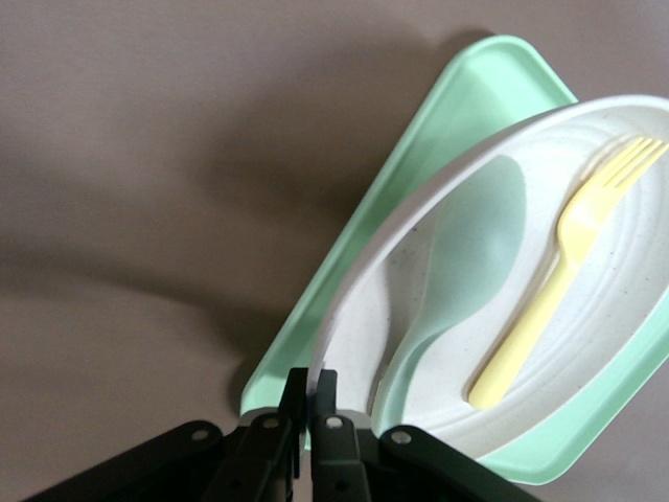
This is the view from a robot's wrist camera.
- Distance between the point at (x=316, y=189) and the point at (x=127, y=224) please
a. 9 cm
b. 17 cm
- a. 9 cm
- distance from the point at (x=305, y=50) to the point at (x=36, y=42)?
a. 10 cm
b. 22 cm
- a. 10 cm
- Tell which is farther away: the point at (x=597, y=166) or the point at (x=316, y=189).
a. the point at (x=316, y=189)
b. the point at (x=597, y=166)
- a. the point at (x=316, y=189)
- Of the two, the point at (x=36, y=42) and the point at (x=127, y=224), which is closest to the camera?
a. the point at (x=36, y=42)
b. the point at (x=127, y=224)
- a. the point at (x=36, y=42)
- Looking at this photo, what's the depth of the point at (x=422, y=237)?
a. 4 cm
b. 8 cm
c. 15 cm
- c. 15 cm
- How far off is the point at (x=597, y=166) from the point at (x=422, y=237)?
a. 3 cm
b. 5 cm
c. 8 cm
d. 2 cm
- c. 8 cm
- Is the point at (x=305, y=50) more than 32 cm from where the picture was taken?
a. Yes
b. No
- b. No
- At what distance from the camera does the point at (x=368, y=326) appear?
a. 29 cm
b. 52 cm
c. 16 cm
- c. 16 cm
